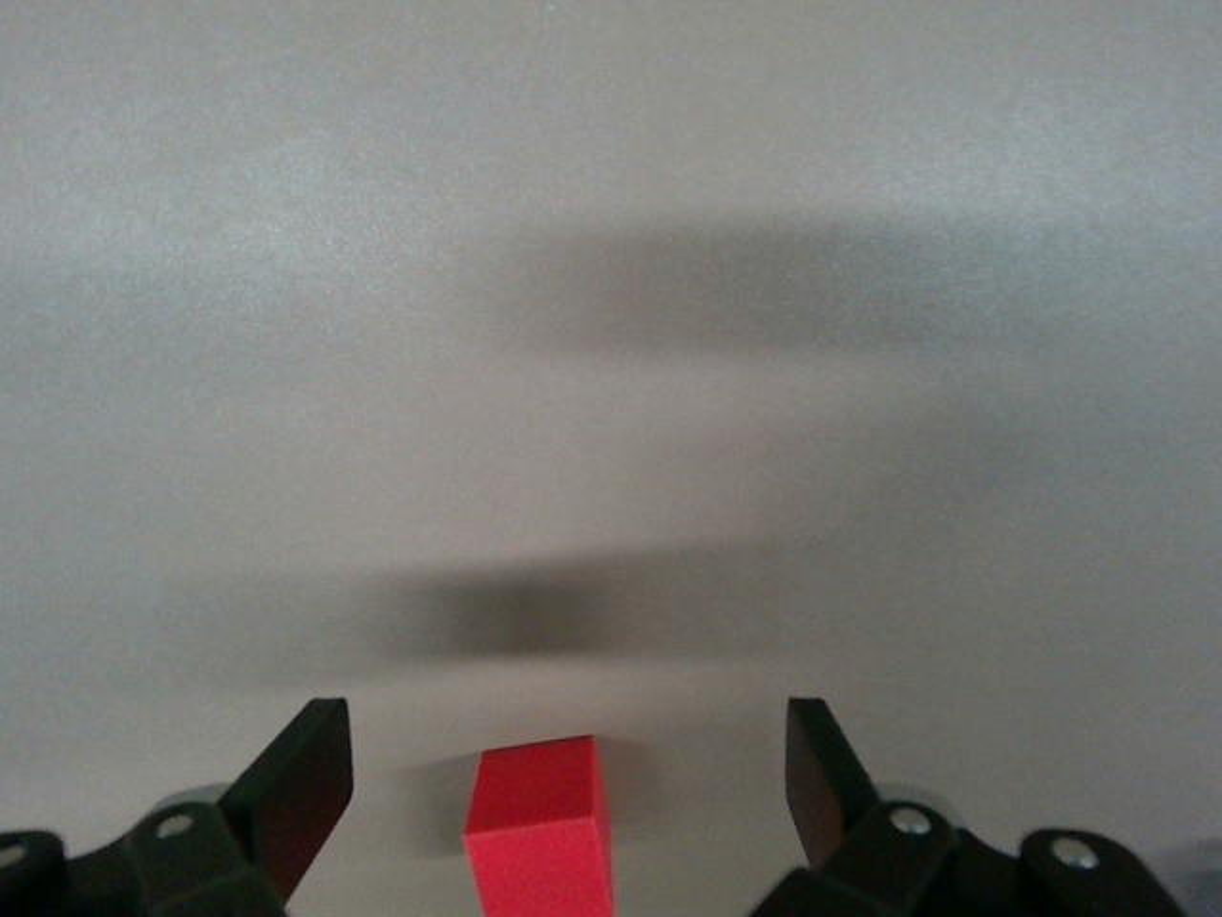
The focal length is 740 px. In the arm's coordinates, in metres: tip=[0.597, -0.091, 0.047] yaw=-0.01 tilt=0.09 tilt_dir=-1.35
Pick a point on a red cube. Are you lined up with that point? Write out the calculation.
Red cube: at (543, 826)
Spot straight below the gripper: (577, 653)
Error right in the image ≈ -0.009 m
Error up in the image ≈ -0.034 m
Image right, in the arm's axes = (cos(yaw), sin(yaw)) = (cos(-0.01), sin(-0.01)) = (1.000, -0.010)
Image up, in the arm's axes = (-sin(yaw), cos(yaw)) = (0.010, 1.000)
Move = error right × image right + error up × image up = -0.009 × (1.000, -0.010) + (-0.034) × (0.010, 1.000) = (-0.009, -0.034) m
New position = tip + move = (0.597, -0.091) + (-0.009, -0.034) = (0.588, -0.125) m
Distance to move = √((-0.009)² + (-0.034)²) = 0.035 m
Lined up (within 0.02 m)? 0.035 ≥ 0.02, so no
